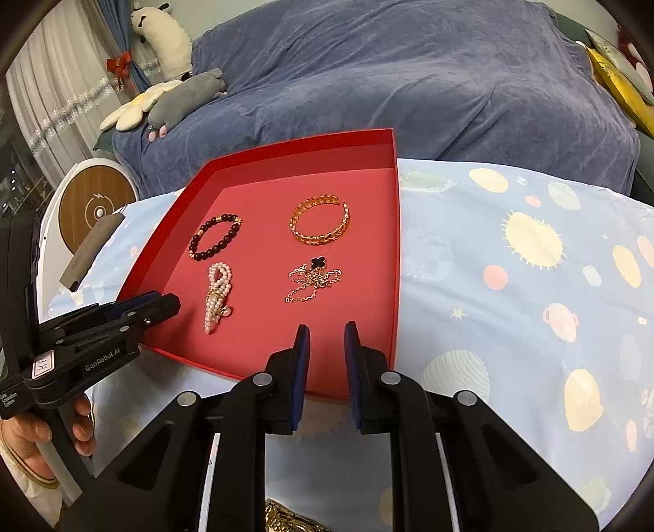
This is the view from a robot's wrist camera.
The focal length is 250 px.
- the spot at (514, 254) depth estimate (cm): 16.3
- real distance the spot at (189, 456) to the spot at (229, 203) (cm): 29.1
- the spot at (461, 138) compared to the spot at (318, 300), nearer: spot at (318, 300)
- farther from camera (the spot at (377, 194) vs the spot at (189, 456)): spot at (377, 194)
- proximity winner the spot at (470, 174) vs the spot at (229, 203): spot at (470, 174)
